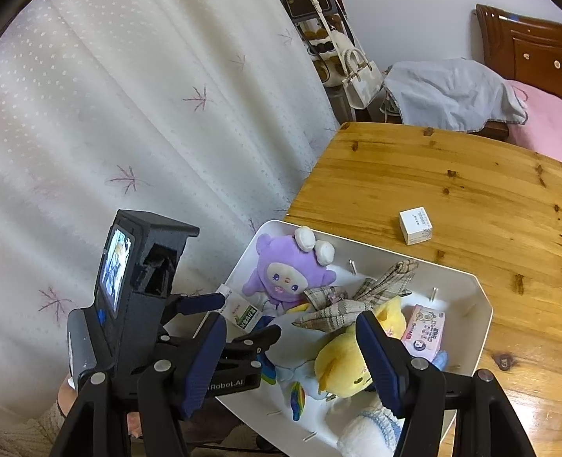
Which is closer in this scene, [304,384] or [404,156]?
[304,384]

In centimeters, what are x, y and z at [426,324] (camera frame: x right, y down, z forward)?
(15.3, 10.0, 20.6)

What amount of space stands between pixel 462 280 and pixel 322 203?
12.06 inches

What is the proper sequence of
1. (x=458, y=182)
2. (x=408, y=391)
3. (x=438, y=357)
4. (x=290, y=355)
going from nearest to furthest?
(x=408, y=391) → (x=438, y=357) → (x=290, y=355) → (x=458, y=182)

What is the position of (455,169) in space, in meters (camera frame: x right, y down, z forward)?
(0.325, -0.118, 0.358)

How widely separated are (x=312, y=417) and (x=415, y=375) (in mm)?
241

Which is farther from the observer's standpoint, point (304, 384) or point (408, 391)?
point (304, 384)

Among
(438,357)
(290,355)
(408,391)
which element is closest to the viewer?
(408,391)

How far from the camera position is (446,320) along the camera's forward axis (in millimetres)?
233

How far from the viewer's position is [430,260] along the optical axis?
29.8cm

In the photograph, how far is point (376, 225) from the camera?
377mm

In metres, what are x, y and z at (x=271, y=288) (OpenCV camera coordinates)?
(-0.013, 0.083, 0.324)

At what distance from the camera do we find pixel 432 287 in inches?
9.49

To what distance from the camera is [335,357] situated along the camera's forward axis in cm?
19.1

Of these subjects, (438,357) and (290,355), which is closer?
(438,357)

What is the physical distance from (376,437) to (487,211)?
35.9 centimetres

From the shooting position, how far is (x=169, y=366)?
0.068 meters

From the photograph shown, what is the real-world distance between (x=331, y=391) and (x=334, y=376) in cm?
2.1

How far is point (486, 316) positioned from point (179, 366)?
0.847 feet

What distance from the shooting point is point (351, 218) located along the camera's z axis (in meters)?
0.409

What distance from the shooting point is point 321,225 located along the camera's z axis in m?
0.430

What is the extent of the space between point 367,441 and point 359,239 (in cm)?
29.6

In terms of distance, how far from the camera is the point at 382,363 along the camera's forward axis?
2.94 inches
